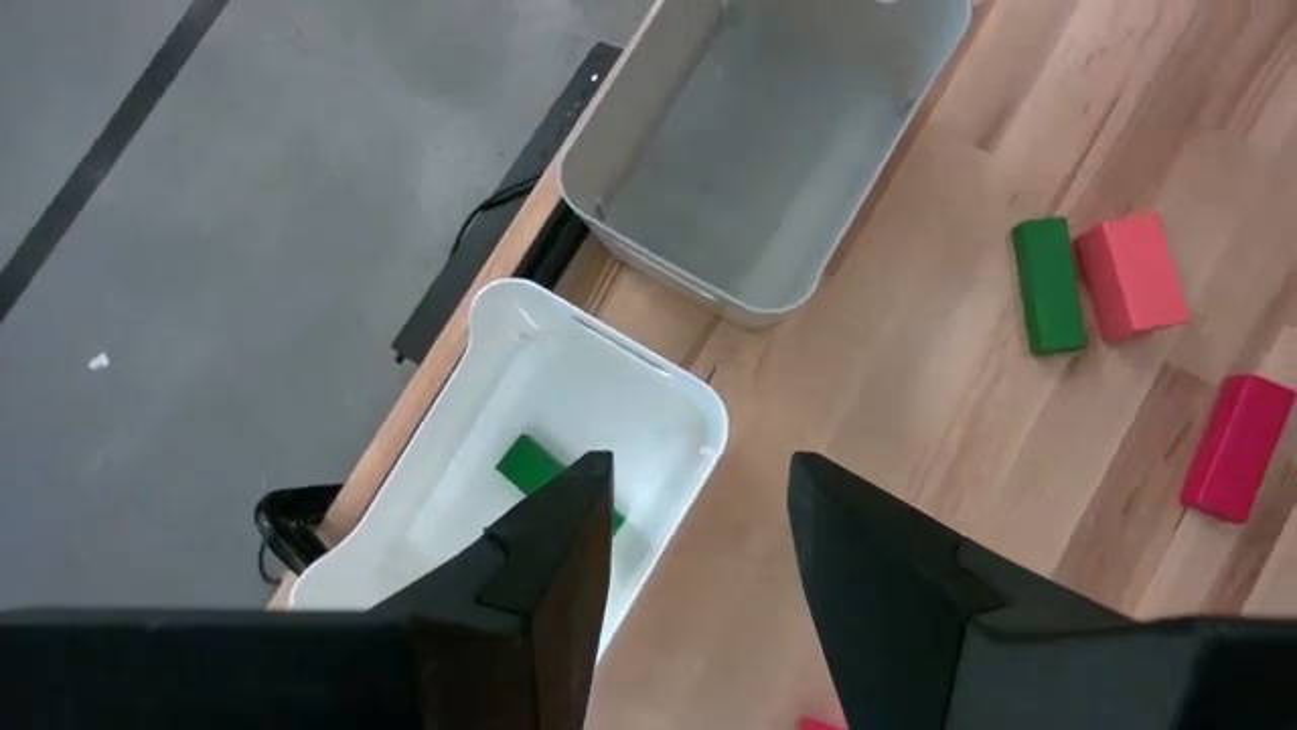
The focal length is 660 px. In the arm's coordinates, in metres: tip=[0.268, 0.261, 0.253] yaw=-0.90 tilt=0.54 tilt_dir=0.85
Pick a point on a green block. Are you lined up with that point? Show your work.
Green block: pixel (1042, 240)
Spot straight below the gripper: (723, 489)
Offset right in the image ≈ 0.178 m
Offset up in the image ≈ 0.134 m
Image right, in the arm's axes = (cos(yaw), sin(yaw)) = (cos(-0.90), sin(-0.90)) = (0.622, -0.783)
Image up, in the arm's axes = (-sin(yaw), cos(yaw)) = (0.783, 0.622)
Move = offset right * image right + offset up * image up = 0.178 * (0.622, -0.783) + 0.134 * (0.783, 0.622) = (0.216, -0.056) m
New position = tip + move = (0.268, 0.261) + (0.216, -0.056) = (0.484, 0.205) m
Length of the move = sqrt(0.216^2 + (-0.056)^2) = 0.223 m
Lined up (within 0.02 m)? 0.223 >= 0.02, so no
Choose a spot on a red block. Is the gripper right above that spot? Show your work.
Red block: pixel (1253, 402)
Spot straight below the gripper: (723, 489)
Offset right in the image ≈ 0.271 m
Offset up in the image ≈ 0.043 m
Image right, in the arm's axes = (cos(yaw), sin(yaw)) = (cos(-0.90), sin(-0.90)) = (0.622, -0.783)
Image up, in the arm's axes = (-sin(yaw), cos(yaw)) = (0.783, 0.622)
Move = offset right * image right + offset up * image up = 0.271 * (0.622, -0.783) + 0.043 * (0.783, 0.622) = (0.202, -0.185) m
New position = tip + move = (0.268, 0.261) + (0.202, -0.185) = (0.470, 0.076) m
Length of the move = sqrt(0.202^2 + (-0.185)^2) = 0.274 m
Lined up (within 0.02 m)? 0.274 >= 0.02, so no
